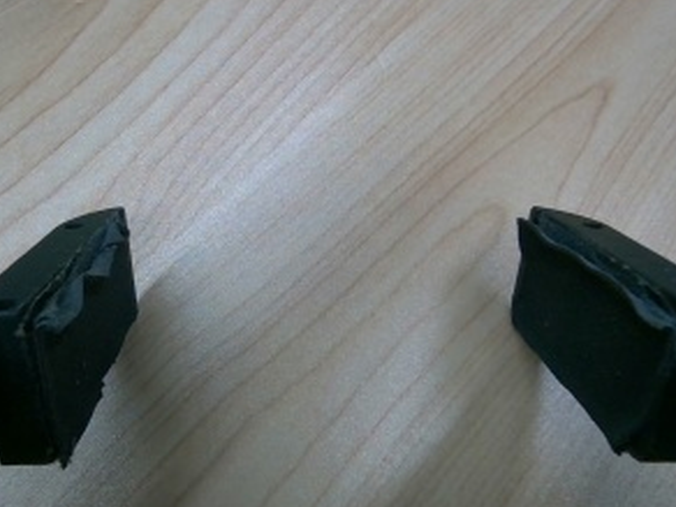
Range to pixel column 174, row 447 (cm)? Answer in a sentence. Measured from the camera, pixel column 174, row 447 is 8.9 centimetres away.
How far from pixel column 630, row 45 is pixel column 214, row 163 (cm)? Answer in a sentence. A string stretched from pixel column 214, row 163 to pixel column 630, row 45 would measure 11.5 centimetres.
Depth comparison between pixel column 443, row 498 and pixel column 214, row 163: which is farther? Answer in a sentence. Comparing pixel column 214, row 163 and pixel column 443, row 498, the more distant object is pixel column 214, row 163.
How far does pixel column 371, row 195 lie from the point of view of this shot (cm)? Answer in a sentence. The photo places pixel column 371, row 195 at a depth of 11.4 centimetres.
